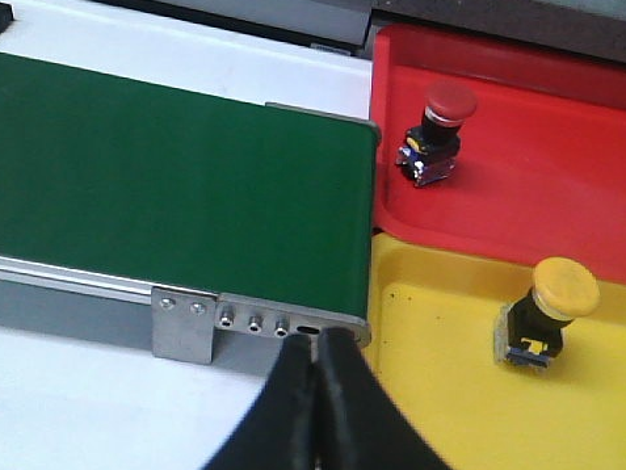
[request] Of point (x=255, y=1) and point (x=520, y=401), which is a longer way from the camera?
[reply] point (x=255, y=1)
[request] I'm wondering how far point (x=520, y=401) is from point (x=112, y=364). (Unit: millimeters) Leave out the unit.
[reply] 242
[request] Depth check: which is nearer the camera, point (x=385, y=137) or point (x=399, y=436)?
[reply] point (x=399, y=436)
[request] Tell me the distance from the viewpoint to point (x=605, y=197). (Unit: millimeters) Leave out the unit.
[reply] 520
